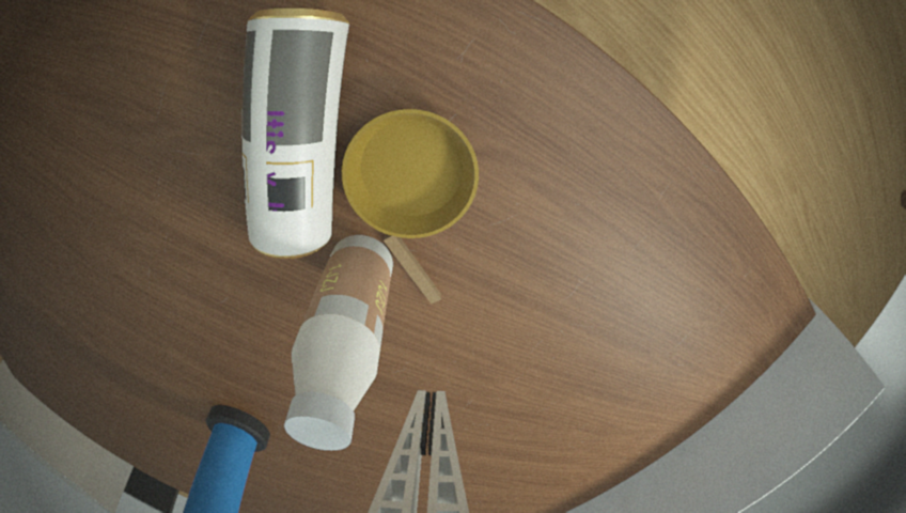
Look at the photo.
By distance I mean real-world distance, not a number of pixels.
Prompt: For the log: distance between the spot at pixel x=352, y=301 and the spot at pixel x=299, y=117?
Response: Approximately 97 mm

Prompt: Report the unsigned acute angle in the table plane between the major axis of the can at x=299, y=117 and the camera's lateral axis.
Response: Approximately 79°

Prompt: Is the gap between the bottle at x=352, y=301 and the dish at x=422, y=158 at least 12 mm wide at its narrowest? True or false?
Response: True

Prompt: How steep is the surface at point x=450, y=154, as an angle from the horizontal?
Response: Approximately 0°

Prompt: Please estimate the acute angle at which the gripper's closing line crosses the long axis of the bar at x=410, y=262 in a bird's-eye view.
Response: Approximately 61°

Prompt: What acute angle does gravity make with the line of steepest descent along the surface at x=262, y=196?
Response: Approximately 78°

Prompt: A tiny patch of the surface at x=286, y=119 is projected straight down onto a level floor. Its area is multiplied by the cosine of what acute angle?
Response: Approximately 19°

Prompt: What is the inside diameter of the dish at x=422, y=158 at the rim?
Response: Approximately 75 mm

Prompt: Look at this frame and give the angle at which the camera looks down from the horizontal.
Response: Approximately 58°

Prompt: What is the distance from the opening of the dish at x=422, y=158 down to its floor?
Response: Approximately 15 mm

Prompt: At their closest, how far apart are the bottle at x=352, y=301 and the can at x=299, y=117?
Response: Approximately 13 mm

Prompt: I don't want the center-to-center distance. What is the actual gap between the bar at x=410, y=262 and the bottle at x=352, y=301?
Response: Approximately 4 mm

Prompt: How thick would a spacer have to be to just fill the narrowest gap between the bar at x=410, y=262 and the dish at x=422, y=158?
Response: Approximately 10 mm

